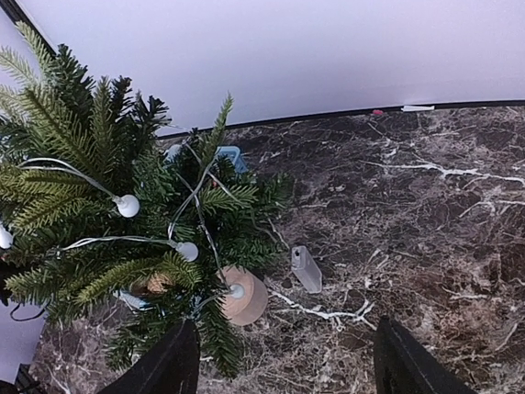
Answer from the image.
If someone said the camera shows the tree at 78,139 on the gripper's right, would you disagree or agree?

Disagree

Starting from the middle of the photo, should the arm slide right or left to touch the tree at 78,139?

Left

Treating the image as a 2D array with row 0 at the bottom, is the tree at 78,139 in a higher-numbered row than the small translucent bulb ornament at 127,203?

Yes

